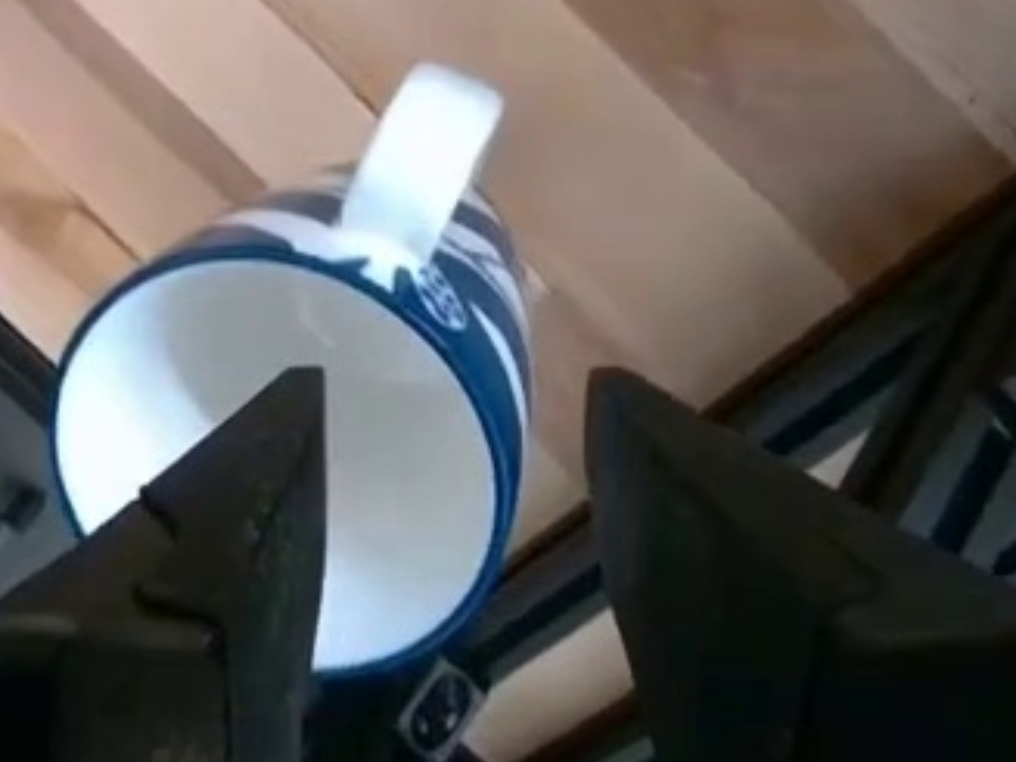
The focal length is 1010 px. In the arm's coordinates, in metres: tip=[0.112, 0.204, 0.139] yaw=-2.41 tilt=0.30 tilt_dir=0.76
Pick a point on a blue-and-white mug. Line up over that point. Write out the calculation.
Blue-and-white mug: pixel (352, 275)
Going straight down, the gripper lands at: (597, 108)
Error right in the image ~ -0.027 m
Error up in the image ~ -0.005 m
Image right, in the arm's axes = (cos(yaw), sin(yaw)) = (cos(-2.41), sin(-2.41)) = (-0.744, -0.668)
Image up, in the arm's axes = (-sin(yaw), cos(yaw)) = (0.668, -0.744)
Move = error right * image right + error up * image up = -0.027 * (-0.744, -0.668) + (-0.005) * (0.668, -0.744) = (0.017, 0.022) m
Target = tip + move = (0.112, 0.204) + (0.017, 0.022) = (0.129, 0.226) m
Length of the move = sqrt(0.017**2 + 0.022**2) = 0.028 m
Lined up already (within 0.02 m)? 0.028 >= 0.02, so no
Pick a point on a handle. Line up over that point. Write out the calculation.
Handle: pixel (433, 132)
Going straight down, the gripper lands at: (597, 108)
Error right in the image ~ -0.019 m
Error up in the image ~ 0.015 m, after correcting for the viewing angle (in raw pixels, the point is below the landing spot)
Image right, in the arm's axes = (cos(yaw), sin(yaw)) = (cos(-2.41), sin(-2.41)) = (-0.744, -0.668)
Image up, in the arm's axes = (-sin(yaw), cos(yaw)) = (0.668, -0.744)
Move = error right * image right + error up * image up = -0.019 * (-0.744, -0.668) + 0.015 * (0.668, -0.744) = (0.024, 0.002) m
Target = tip + move = (0.112, 0.204) + (0.024, 0.002) = (0.136, 0.206) m
Length of the move = sqrt(0.024**2 + 0.002**2) = 0.024 m
Lined up already (within 0.02 m)? 0.024 >= 0.02, so no
